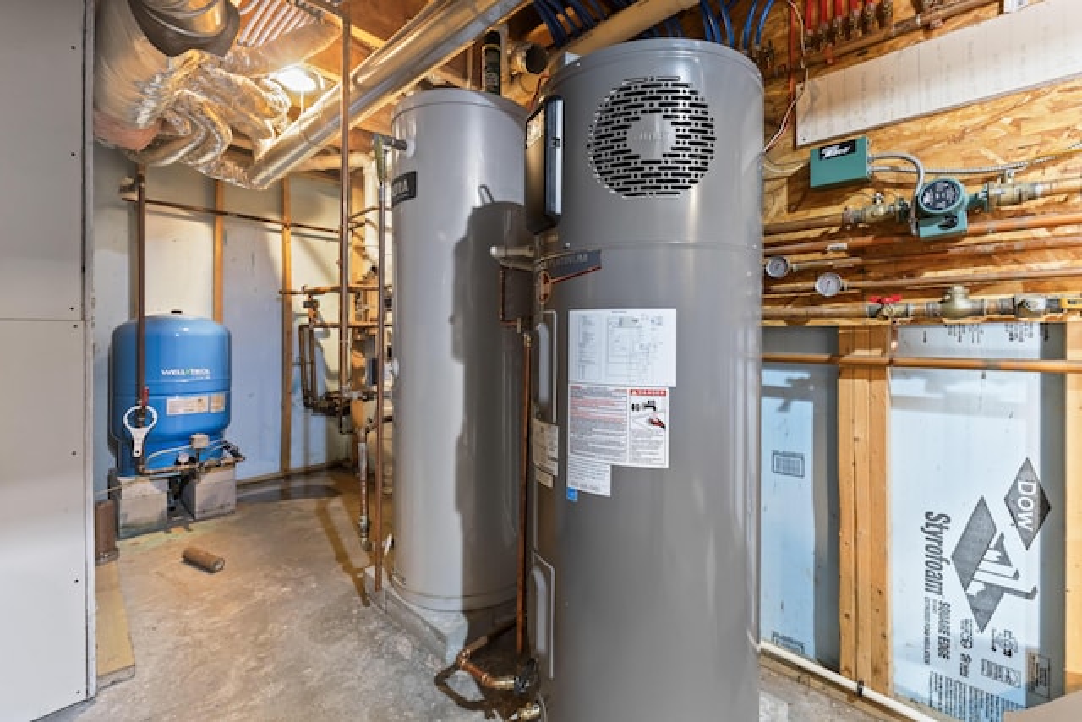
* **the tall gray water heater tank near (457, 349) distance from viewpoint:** 6.3 feet.
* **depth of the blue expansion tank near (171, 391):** 9.6 feet.
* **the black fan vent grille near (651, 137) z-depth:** 4.0 feet.
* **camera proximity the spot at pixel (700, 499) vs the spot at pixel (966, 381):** The spot at pixel (700, 499).
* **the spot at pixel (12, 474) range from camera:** 5.0 feet.
